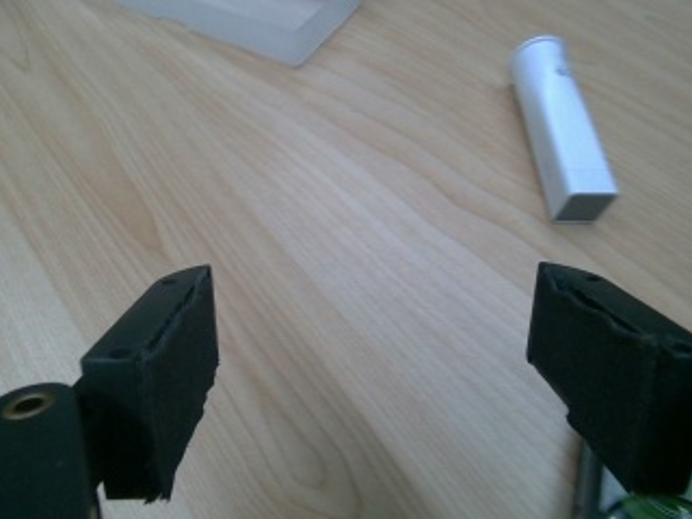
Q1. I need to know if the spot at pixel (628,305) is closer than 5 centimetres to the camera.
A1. no

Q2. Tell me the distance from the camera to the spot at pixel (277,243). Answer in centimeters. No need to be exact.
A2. 19 centimetres

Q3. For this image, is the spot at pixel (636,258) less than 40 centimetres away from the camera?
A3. yes

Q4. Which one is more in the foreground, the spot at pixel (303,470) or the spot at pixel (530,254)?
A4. the spot at pixel (303,470)

